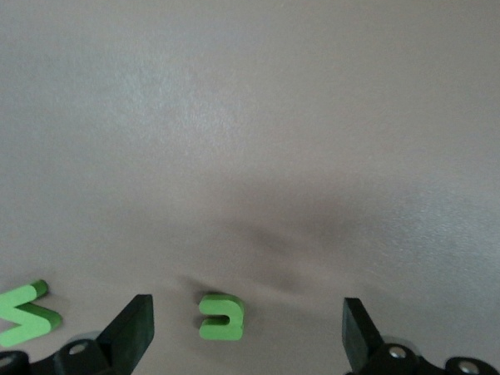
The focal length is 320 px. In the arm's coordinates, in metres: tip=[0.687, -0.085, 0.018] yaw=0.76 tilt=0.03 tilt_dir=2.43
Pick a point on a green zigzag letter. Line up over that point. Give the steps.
Green zigzag letter: at (36, 320)
Spot straight below the gripper: (250, 297)
Error right in the picture: about -0.121 m
Error up in the picture: about -0.010 m
Picture right, in the arm's axes = (cos(yaw), sin(yaw)) = (cos(0.76), sin(0.76)) = (0.725, 0.689)
Picture up, in the arm's axes = (-sin(yaw), cos(yaw)) = (-0.689, 0.725)
Move = error right * picture right + error up * picture up = -0.121 * (0.725, 0.689) + (-0.010) * (-0.689, 0.725) = (-0.081, -0.091) m
Target = tip + move = (0.687, -0.085) + (-0.081, -0.091) = (0.606, -0.176) m
Distance to move = sqrt((-0.081)^2 + (-0.091)^2) = 0.122 m
Already lined up (within 0.02 m)? 0.122 >= 0.02, so no
